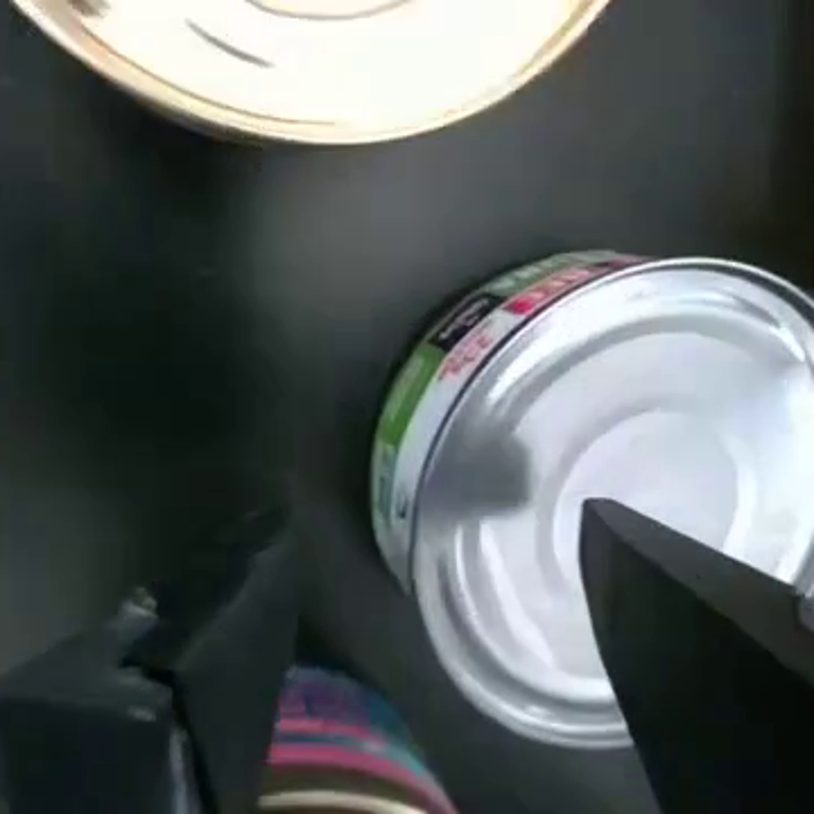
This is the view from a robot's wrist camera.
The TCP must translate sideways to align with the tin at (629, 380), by 3 cm right.
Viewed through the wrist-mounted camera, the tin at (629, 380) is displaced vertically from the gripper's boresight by 2 cm up.
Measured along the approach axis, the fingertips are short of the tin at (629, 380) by 1 cm.
